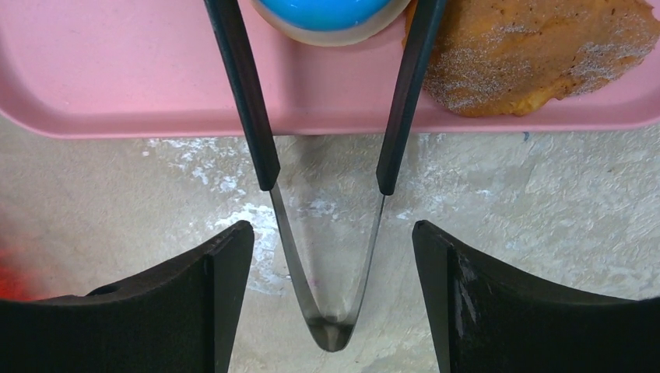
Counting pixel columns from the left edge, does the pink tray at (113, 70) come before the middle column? yes
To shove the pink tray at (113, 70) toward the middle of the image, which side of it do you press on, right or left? left
